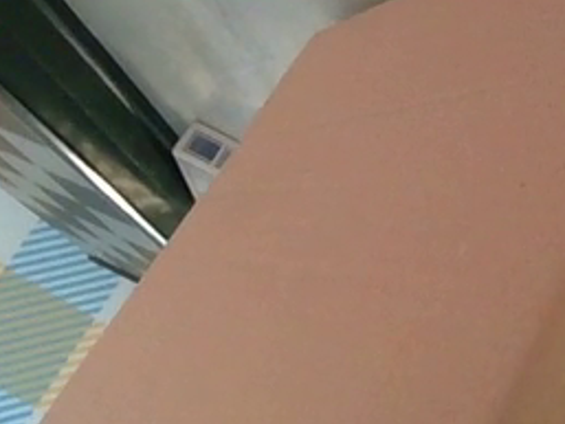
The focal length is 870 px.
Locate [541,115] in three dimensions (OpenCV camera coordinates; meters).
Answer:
(0.037, -0.014, 0.119)

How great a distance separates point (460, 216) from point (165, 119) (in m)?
0.301

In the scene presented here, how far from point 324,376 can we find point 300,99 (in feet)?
0.296

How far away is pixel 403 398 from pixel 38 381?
0.708 metres

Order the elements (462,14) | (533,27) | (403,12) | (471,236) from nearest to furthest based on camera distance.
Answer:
(471,236)
(533,27)
(462,14)
(403,12)

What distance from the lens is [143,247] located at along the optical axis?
1.604ft

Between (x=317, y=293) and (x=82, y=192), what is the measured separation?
12.62 inches

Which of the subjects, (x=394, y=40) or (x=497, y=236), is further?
(x=394, y=40)

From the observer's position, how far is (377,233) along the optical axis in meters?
0.133

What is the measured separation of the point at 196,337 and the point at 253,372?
0.027 meters

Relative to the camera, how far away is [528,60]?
5.13 inches

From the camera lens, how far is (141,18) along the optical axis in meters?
0.312

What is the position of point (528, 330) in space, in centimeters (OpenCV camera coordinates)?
(2.8, 1.3, 9.4)

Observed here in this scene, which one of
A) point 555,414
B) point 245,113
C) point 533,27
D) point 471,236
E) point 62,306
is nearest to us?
point 555,414

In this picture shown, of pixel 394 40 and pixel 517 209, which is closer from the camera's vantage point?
pixel 517 209

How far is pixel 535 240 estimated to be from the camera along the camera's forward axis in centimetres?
10.3

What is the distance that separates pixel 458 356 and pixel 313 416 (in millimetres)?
24

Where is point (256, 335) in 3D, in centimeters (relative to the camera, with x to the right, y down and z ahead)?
(-0.4, 2.0, 14.3)

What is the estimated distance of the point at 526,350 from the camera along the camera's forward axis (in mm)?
93

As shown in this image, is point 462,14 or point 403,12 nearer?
point 462,14

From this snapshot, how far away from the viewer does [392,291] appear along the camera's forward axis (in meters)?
0.120

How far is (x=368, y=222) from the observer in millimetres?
137

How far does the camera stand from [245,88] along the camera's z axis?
0.318m
